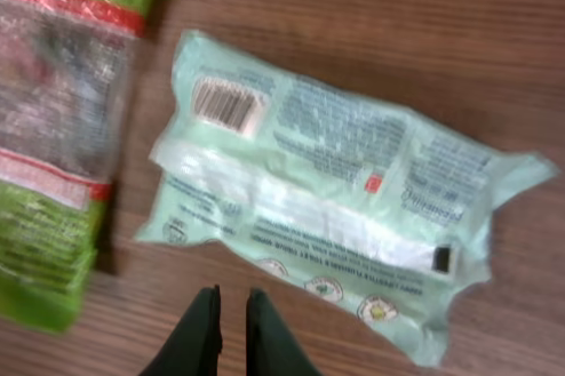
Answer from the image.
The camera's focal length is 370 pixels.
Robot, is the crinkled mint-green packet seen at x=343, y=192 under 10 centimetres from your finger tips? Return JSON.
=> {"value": true}
